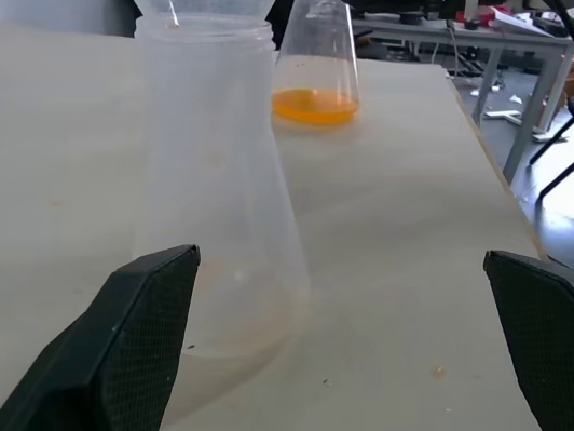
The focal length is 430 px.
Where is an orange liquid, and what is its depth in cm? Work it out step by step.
Pixel: (304, 105)
Edge pixels: (314, 123), (317, 90)
Size in pixels = √((317 − 314)² + (123 − 90)²) = 33 px
Actual size ≈ 3.2 cm
Distance = focal length × actual size ÷ size in pixels = 430 × 3.2 ÷ 33 = 41.7 cm
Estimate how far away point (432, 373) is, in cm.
19.7
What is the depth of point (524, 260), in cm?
9.0
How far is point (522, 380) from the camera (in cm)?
8.8
